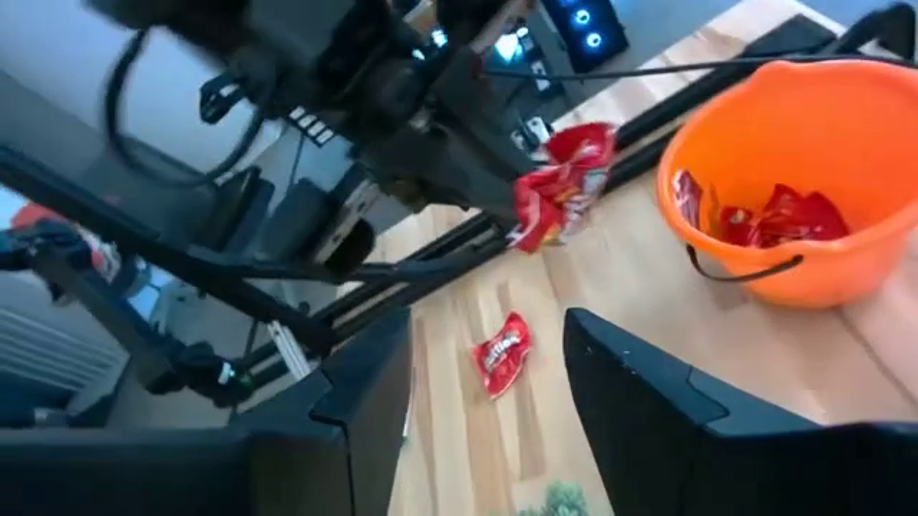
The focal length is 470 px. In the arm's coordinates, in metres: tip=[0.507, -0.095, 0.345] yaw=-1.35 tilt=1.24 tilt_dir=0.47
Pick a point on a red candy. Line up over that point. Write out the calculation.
Red candy: pixel (498, 356)
Where the gripper would land: below the picture
Offset right in the picture ≈ -0.175 m
Offset up in the picture ≈ 0.225 m
Picture right, in the arm's axes = (cos(yaw), sin(yaw)) = (cos(-1.35), sin(-1.35)) = (0.219, -0.976)
Picture up, in the arm's axes = (-sin(yaw), cos(yaw)) = (0.976, 0.219)
Move = offset right × picture right + offset up × picture up = -0.175 × (0.219, -0.976) + 0.225 × (0.976, 0.219) = (0.181, 0.220) m
Target = tip + move = (0.507, -0.095) + (0.181, 0.220) = (0.688, 0.125) m
Distance to move = √(0.181² + 0.220²) = 0.285 m
Lined up before the move (within 0.02 m)? 0.285 ≥ 0.02, so no
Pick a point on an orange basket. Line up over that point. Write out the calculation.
Orange basket: pixel (811, 128)
Where the gripper would land: below the picture
Offset right in the picture ≈ 0.162 m
Offset up in the picture ≈ 0.261 m
Picture right, in the arm's axes = (cos(yaw), sin(yaw)) = (cos(-1.35), sin(-1.35)) = (0.219, -0.976)
Picture up, in the arm's axes = (-sin(yaw), cos(yaw)) = (0.976, 0.219)
Move = offset right × picture right + offset up × picture up = 0.162 × (0.219, -0.976) + 0.261 × (0.976, 0.219) = (0.290, -0.101) m
Target = tip + move = (0.507, -0.095) + (0.290, -0.101) = (0.797, -0.196) m
Distance to move = √(0.290² + (-0.101)²) = 0.307 m
Lined up before the move (within 0.02 m)? 0.307 ≥ 0.02, so no
